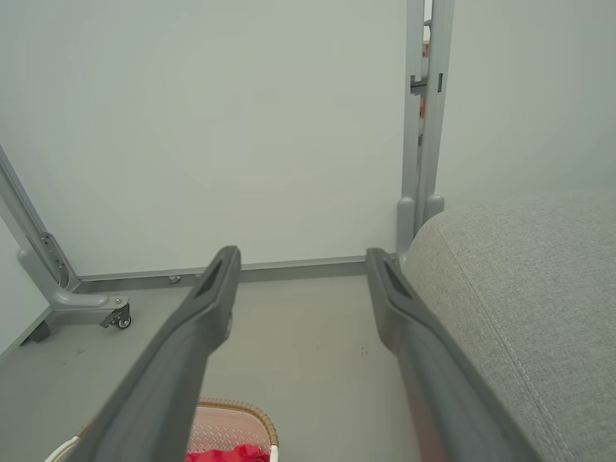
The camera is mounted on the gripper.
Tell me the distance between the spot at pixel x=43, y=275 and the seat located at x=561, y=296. That's roughly 38.2 in.
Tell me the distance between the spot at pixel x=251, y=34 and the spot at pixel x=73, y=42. That's roughly 13.8 in.
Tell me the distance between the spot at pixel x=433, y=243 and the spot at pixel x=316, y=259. That's roughly 16.5 in.
